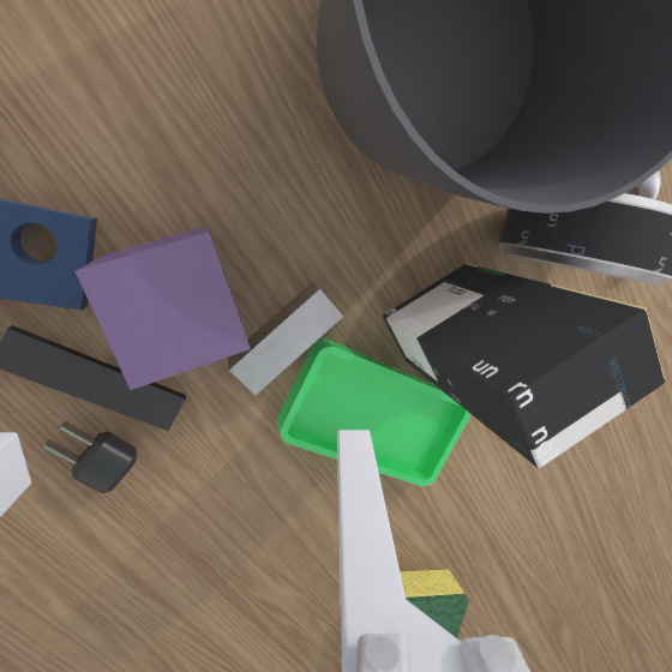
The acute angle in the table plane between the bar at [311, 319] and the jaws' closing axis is 39 deg.
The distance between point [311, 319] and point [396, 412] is 90 millimeters.
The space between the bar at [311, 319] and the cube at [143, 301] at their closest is 10 millimeters.
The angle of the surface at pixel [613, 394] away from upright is 90 deg.
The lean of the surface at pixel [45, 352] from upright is 89 deg.
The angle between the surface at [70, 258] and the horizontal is 0 deg.
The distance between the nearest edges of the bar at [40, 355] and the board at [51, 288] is 15 millimeters.
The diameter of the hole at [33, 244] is 18 millimeters.
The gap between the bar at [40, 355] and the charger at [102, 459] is 12 millimeters.
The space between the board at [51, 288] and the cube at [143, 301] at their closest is 4 millimeters.
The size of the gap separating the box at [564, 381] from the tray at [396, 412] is 6 millimeters.
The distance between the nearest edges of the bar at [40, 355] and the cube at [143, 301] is 13 millimeters.
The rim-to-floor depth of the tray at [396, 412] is 10 millimeters.
